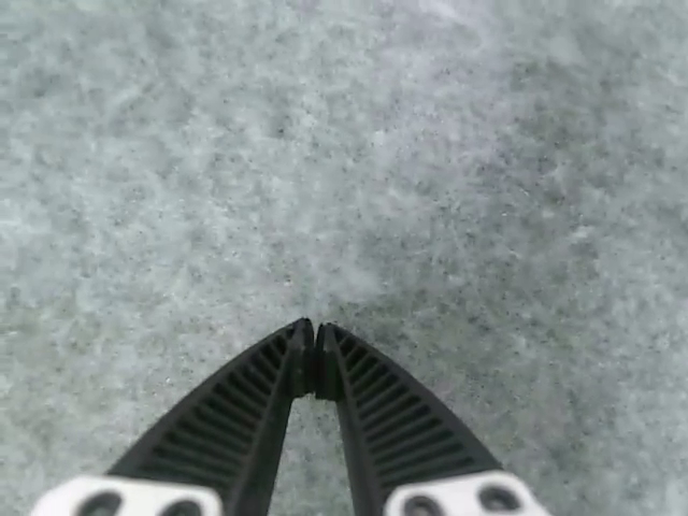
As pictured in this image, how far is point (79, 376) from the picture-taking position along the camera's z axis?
0.133 m

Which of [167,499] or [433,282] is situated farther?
[433,282]

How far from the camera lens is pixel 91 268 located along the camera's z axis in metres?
0.136

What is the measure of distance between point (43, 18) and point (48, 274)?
0.248 feet

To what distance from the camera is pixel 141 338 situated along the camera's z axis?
13.4 cm

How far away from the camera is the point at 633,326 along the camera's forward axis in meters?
0.138

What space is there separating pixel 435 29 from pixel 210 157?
7.6 cm

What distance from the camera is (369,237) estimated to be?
13.8 centimetres

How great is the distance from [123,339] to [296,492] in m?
0.063

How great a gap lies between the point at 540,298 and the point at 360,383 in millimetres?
62

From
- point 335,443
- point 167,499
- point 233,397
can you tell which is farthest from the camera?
point 335,443

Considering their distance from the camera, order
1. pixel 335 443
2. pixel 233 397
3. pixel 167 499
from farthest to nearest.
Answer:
pixel 335 443 → pixel 233 397 → pixel 167 499

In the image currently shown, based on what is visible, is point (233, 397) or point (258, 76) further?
point (258, 76)

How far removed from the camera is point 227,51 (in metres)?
0.142

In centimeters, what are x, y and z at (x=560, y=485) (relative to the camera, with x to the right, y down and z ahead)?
(5.7, 6.2, 13.3)

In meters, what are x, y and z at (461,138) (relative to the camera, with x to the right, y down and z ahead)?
(0.032, -0.035, 0.141)

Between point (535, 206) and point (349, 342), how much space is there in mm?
67

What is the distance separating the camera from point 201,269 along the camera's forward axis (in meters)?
0.136

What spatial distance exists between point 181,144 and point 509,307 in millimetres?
104

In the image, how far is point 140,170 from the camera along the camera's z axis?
138 millimetres

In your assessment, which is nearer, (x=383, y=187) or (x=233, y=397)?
(x=233, y=397)

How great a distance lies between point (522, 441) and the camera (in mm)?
134

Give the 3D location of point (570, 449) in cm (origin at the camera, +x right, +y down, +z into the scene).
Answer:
(6.0, 5.3, 13.4)
